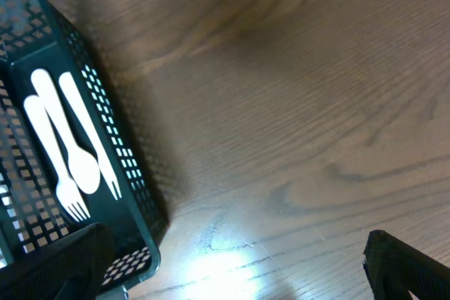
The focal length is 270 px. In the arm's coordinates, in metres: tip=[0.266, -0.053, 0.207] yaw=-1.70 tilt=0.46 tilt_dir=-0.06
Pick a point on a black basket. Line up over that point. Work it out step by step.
Black basket: pixel (27, 38)
Going straight down, the gripper lands at: (244, 184)
Gap right in the image ≈ -0.243 m
Gap up in the image ≈ 0.163 m
Image right, in the arm's axes = (cos(yaw), sin(yaw)) = (cos(-1.70), sin(-1.70)) = (-0.129, -0.992)
Image up, in the arm's axes = (-sin(yaw), cos(yaw)) = (0.992, -0.129)
Move = gap right * image right + gap up * image up = -0.243 * (-0.129, -0.992) + 0.163 * (0.992, -0.129) = (0.193, 0.220) m
New position = tip + move = (0.266, -0.053) + (0.193, 0.220) = (0.459, 0.167) m
Distance to move = sqrt(0.193^2 + 0.220^2) = 0.293 m
Lined up already (within 0.02 m)? 0.293 >= 0.02, so no
